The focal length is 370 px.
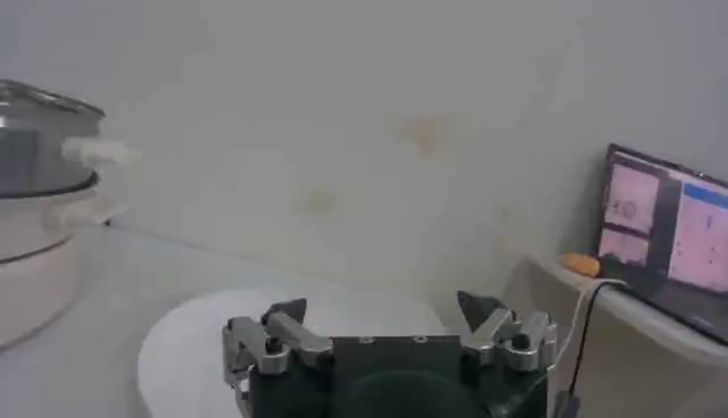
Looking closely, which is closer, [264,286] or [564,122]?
[264,286]

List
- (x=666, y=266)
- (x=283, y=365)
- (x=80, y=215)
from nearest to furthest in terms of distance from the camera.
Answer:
1. (x=283, y=365)
2. (x=80, y=215)
3. (x=666, y=266)

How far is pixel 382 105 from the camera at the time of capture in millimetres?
663

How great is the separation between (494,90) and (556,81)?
12.4cm

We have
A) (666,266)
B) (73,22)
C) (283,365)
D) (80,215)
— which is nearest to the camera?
(283,365)

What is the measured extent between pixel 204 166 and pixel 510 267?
0.62 m

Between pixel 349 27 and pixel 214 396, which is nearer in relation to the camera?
pixel 214 396

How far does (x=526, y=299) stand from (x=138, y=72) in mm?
856

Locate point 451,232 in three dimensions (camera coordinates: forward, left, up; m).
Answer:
(0.730, -0.166, -0.035)

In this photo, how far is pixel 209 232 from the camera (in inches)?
26.75

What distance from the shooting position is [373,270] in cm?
73.1

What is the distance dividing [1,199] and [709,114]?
109.1cm

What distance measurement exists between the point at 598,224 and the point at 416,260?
355mm

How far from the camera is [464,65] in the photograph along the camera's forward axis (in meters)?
0.66

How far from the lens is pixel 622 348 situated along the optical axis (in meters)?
0.74

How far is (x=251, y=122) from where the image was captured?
64.6 cm

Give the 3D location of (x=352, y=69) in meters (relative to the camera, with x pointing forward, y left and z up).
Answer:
(0.644, 0.025, 0.251)

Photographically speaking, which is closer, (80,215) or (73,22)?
(80,215)

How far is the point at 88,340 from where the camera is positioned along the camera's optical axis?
38.0cm

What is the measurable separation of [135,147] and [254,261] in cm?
28.7

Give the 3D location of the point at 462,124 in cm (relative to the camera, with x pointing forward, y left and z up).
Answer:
(68.6, -17.7, 16.6)

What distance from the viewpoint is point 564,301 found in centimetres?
70.9

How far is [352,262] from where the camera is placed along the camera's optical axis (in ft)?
2.37
